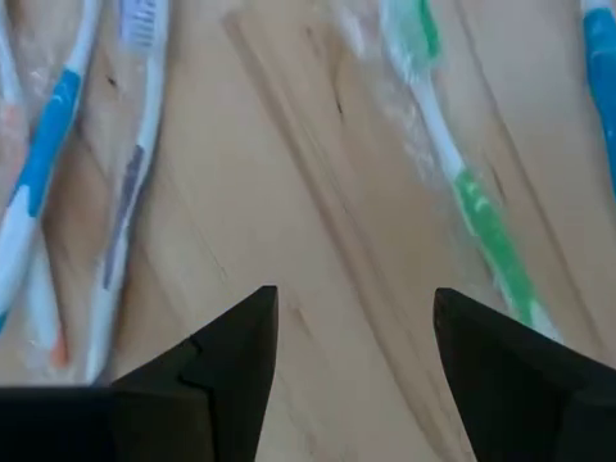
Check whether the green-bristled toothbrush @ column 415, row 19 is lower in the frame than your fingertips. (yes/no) No
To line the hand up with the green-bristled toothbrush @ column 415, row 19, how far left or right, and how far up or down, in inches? Right 0.9 inches / up 2.9 inches
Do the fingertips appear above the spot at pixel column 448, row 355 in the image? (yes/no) Yes
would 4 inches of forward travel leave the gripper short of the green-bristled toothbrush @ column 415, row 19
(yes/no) No
